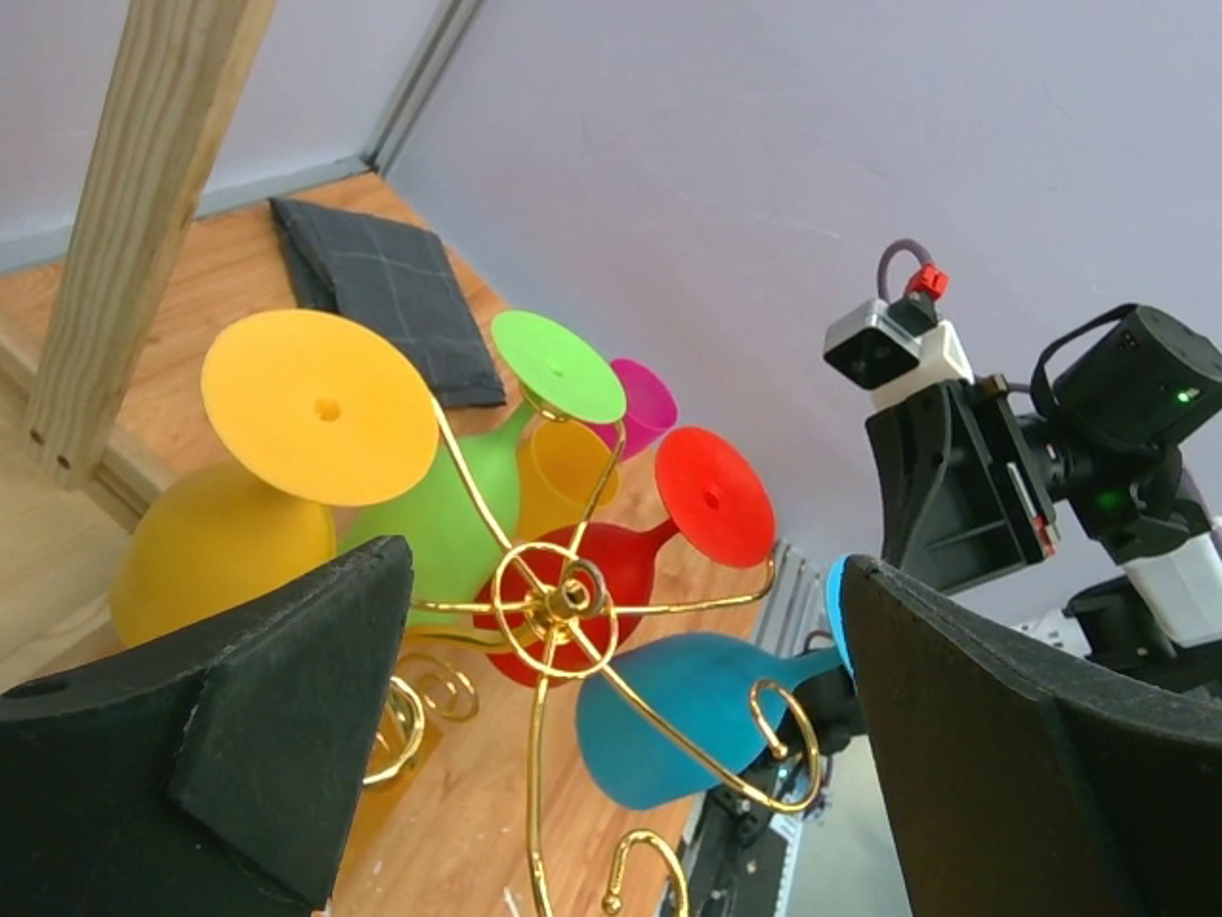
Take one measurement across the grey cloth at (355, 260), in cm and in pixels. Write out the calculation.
True size ≈ 26.0 cm
Opposite edges: (271, 202), (490, 355)
Apparent size = √((490 - 271)² + (355 - 202)²) = 267 px
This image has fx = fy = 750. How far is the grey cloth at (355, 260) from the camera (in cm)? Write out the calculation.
Distance = focal length · true size / apparent size = 750 · 26.0 / 267 = 73.0 cm
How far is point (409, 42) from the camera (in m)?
0.820
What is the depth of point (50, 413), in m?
0.458
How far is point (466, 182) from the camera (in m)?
0.932
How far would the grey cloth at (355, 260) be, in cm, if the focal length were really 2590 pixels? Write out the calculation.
Distance = focal length · true size / apparent size = 2590 · 26.0 / 267 = 252.2 cm
